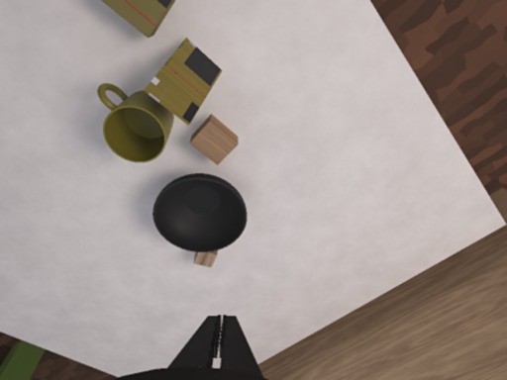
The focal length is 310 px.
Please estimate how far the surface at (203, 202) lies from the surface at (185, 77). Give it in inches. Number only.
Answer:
10
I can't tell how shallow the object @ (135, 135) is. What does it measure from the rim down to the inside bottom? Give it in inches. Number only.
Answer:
3
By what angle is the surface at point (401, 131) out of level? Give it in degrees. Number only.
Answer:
0
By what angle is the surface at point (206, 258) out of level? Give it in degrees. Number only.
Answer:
1
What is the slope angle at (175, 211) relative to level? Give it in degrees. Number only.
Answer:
33
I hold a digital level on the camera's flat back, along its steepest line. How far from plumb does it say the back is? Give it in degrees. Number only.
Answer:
57
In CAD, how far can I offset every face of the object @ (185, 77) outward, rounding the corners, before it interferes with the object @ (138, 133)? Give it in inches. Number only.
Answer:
1
